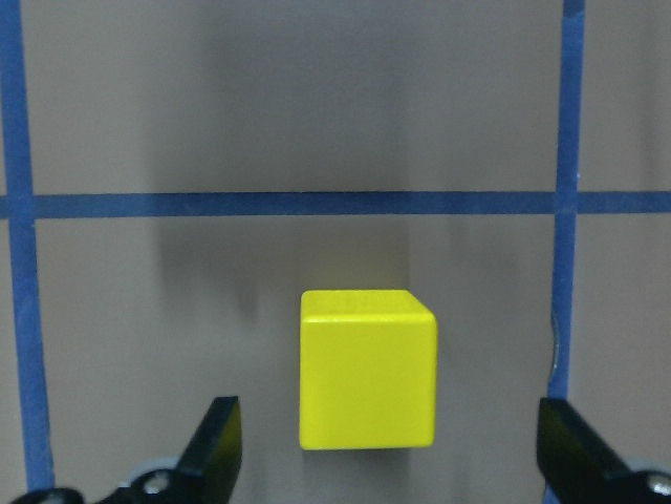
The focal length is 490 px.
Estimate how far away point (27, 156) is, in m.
0.209
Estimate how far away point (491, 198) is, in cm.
22.6
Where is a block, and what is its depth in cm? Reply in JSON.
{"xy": [369, 341], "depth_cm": 17.7}
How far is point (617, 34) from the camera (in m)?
0.221
